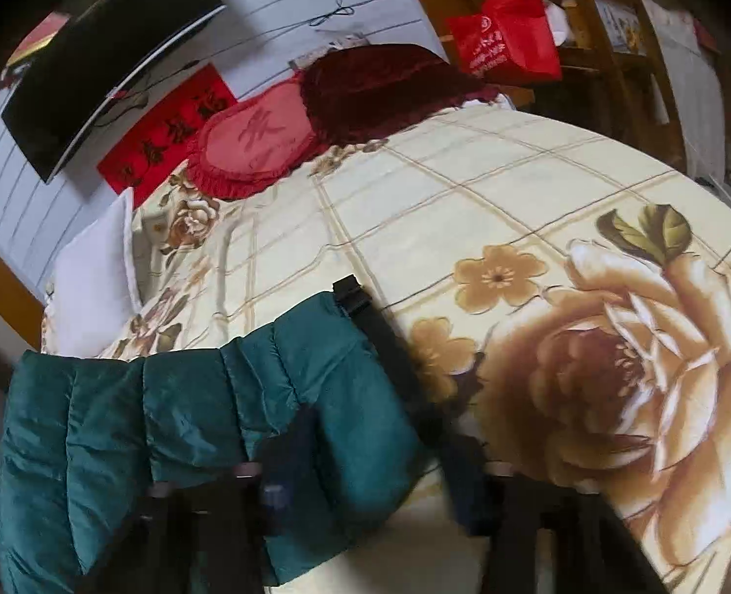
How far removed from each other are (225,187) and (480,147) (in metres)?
0.67

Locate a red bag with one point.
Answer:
[505, 36]

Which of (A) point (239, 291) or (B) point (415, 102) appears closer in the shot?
(A) point (239, 291)

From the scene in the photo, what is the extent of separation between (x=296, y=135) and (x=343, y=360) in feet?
2.27

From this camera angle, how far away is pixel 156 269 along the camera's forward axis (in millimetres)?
637

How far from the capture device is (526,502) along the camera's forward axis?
0.06m

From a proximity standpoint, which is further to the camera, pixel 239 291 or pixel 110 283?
pixel 110 283

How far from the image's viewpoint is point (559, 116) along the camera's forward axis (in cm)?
55.7

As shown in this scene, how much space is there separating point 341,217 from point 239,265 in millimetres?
141

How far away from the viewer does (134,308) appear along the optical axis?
54.2 cm

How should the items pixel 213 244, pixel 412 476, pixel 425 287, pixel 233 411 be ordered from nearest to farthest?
pixel 412 476
pixel 233 411
pixel 425 287
pixel 213 244

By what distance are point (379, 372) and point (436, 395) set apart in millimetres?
32

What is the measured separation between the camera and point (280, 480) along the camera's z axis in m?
0.07

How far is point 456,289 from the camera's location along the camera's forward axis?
0.17 m

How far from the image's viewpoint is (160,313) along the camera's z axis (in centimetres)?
39.4

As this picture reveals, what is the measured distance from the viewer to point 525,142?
0.27m

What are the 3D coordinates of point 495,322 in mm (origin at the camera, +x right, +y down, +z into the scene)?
(66, 12, 145)

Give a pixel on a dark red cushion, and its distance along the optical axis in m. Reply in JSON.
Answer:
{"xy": [383, 89], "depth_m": 0.643}

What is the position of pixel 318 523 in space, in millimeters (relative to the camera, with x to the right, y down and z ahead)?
(-18, 85, 90)
